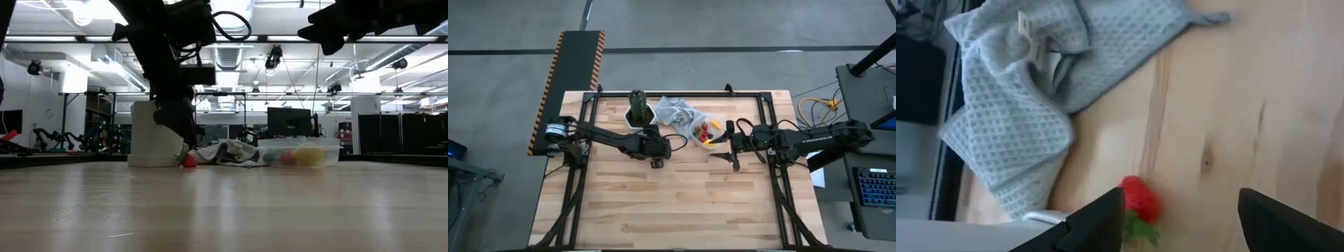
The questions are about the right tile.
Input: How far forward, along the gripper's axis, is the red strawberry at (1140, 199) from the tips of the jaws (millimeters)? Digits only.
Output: 65
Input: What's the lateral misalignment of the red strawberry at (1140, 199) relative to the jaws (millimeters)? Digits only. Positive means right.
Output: -23
